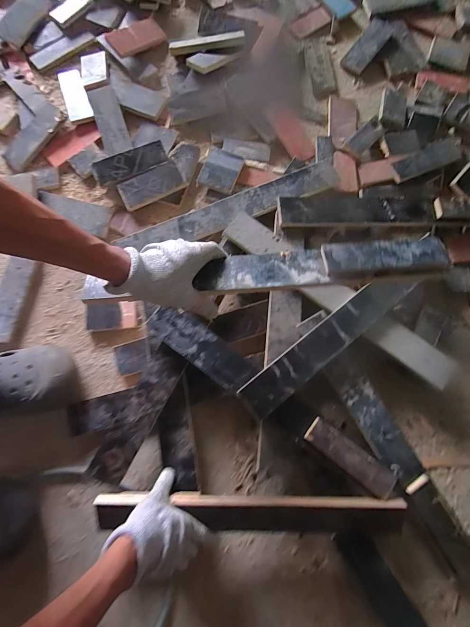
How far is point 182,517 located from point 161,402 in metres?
0.180

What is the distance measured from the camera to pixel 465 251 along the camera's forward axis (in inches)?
25.73

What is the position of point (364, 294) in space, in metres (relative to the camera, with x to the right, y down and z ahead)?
(0.247, -0.036, 0.571)

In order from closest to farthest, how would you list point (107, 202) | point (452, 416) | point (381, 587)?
point (381, 587) → point (452, 416) → point (107, 202)

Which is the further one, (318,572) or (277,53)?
(277,53)

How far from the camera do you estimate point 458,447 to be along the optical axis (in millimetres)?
572

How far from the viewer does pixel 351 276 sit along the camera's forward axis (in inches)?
16.10

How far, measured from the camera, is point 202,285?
424 mm

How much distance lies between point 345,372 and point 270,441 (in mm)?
185

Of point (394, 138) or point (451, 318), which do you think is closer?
point (451, 318)

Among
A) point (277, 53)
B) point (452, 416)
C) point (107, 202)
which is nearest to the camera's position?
point (452, 416)

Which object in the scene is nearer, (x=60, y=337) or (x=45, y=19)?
(x=60, y=337)

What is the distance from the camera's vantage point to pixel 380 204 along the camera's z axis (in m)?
0.639

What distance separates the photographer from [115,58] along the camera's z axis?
779 millimetres

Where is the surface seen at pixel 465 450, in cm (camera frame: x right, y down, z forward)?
(43.7, 25.9, 57.1)

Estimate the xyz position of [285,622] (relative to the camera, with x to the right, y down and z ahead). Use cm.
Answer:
(8.6, 52.5, 51.1)

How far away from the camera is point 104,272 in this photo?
35.7 cm

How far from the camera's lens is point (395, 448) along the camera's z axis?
1.772ft

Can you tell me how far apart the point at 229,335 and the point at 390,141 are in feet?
1.980

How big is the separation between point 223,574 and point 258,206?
0.699 m

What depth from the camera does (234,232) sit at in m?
0.599

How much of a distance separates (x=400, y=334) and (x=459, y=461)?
0.875ft

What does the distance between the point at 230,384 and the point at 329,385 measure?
17.6cm
